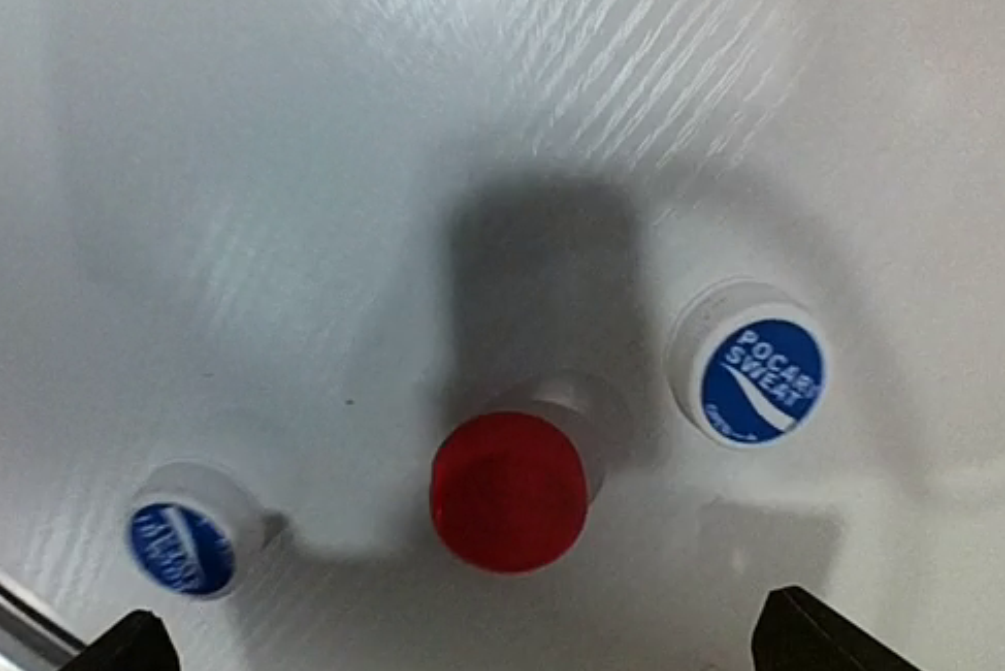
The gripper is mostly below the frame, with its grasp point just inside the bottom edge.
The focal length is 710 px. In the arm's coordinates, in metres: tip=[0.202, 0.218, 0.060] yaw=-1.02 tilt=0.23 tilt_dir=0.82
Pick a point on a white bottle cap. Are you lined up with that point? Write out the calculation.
White bottle cap: at (195, 529)
Where the gripper would land: (455, 494)
Offset right in the picture: about -0.057 m
Offset up in the picture: about -0.014 m
Picture right, in the arm's axes = (cos(yaw), sin(yaw)) = (cos(-1.02), sin(-1.02)) = (0.523, -0.852)
Picture up, in the arm's axes = (-sin(yaw), cos(yaw)) = (0.852, 0.523)
Move = offset right * picture right + offset up * picture up = -0.057 * (0.523, -0.852) + (-0.014) * (0.852, 0.523) = (-0.042, 0.041) m
Goal = tip + move = (0.202, 0.218) + (-0.042, 0.041) = (0.160, 0.259) m
Distance to move = sqrt((-0.042)^2 + 0.041^2) = 0.059 m
Lined up (within 0.02 m)? 0.059 >= 0.02, so no
